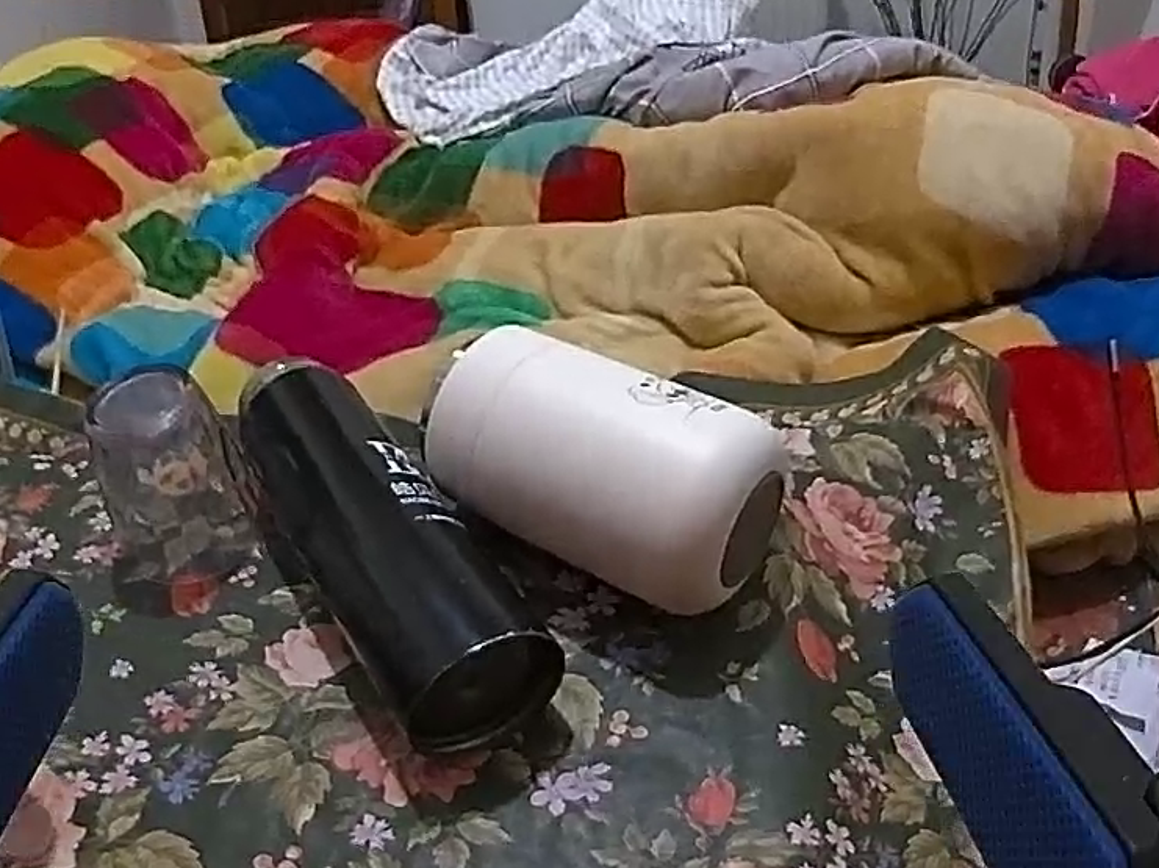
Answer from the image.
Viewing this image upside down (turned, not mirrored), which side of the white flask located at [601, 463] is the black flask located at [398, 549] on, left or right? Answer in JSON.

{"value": "right"}

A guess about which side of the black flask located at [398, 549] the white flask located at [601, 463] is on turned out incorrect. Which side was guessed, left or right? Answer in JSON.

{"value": "left"}

